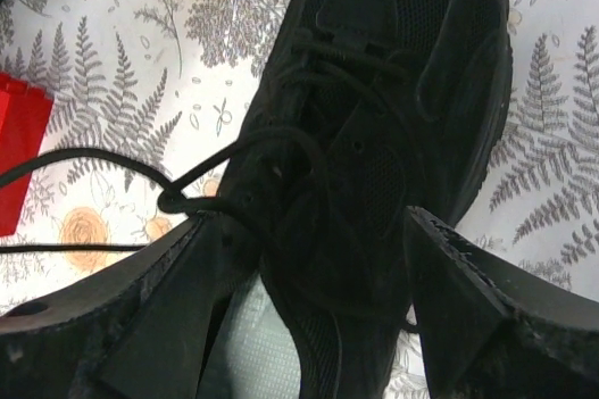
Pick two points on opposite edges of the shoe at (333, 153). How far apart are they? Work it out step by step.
Actual size ≈ 9.9 cm
Opposite edges: (246, 116), (466, 209)
Size in pixels = √((466 - 246)² + (209 - 116)²) = 239 px
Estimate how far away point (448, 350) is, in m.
0.10
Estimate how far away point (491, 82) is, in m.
0.19
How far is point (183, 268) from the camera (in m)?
0.11
